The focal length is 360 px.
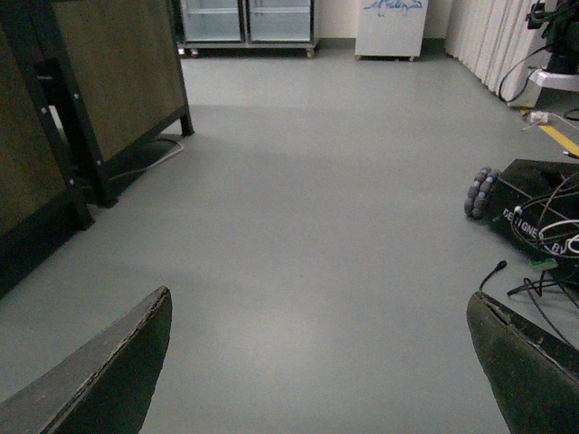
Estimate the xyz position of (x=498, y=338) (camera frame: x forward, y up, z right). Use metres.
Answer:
(0.085, -0.028, 0.050)

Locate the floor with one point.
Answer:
(316, 208)

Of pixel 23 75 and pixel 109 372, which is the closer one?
pixel 109 372

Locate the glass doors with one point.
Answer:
[245,18]

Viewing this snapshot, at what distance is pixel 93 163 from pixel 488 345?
1254 mm

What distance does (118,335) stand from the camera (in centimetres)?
7.6

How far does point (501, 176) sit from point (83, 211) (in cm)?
122.3

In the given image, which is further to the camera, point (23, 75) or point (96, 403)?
point (23, 75)

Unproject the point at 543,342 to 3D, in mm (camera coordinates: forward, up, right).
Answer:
(76, -26, 54)

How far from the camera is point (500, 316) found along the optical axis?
8.6 centimetres

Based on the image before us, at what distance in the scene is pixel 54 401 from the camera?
0.060 metres

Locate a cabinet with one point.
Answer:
[118, 71]

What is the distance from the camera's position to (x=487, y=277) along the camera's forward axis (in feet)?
2.889

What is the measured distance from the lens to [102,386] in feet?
0.222

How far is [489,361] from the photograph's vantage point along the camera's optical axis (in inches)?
3.49

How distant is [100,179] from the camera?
3.802 feet

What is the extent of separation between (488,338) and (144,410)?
86mm

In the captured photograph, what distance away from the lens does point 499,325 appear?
0.278 feet

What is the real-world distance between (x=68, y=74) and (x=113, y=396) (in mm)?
1192
